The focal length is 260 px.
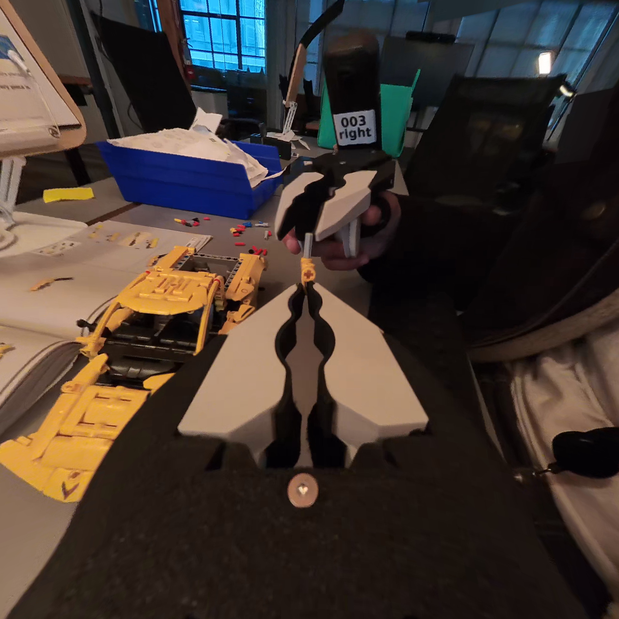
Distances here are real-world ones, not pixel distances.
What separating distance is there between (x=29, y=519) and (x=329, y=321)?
0.700 ft

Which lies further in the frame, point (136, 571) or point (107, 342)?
point (107, 342)

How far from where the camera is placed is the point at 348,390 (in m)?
0.074

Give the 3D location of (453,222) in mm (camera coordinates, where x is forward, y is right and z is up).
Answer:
(328, 182, 110)

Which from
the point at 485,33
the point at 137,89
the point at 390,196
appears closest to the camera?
the point at 390,196

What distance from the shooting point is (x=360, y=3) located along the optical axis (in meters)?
4.772

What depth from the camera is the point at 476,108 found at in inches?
39.64

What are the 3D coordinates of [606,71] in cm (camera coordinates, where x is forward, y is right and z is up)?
(438.3, 501.4, 401.3)

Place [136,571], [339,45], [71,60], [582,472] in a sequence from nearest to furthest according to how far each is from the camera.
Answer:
[136,571], [582,472], [339,45], [71,60]

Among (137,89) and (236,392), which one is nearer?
(236,392)

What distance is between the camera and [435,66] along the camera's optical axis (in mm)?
4774

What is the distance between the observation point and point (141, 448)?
0.060 metres

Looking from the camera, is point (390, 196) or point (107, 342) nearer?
point (107, 342)

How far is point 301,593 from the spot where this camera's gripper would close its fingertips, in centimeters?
12.7

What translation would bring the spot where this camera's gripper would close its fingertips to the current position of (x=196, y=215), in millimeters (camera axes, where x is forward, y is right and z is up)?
(360, -223, 172)

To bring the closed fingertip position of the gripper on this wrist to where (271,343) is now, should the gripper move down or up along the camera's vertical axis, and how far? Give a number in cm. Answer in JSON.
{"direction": "down", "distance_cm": 2.6}

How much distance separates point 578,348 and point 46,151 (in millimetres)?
660

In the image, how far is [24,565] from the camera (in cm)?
13.7

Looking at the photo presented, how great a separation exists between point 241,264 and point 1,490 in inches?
9.52

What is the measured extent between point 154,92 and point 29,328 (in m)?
1.342

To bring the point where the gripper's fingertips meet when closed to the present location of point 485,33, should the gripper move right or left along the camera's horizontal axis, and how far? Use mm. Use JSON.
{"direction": "right", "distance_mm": 3207}

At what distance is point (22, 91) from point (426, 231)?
20.88 inches

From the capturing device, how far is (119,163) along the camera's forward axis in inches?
18.80

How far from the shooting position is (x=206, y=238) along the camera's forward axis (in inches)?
17.13

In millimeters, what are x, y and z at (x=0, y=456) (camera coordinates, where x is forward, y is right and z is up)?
(147, -175, -84)

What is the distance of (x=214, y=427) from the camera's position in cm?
6.4

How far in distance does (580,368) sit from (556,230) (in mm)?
133
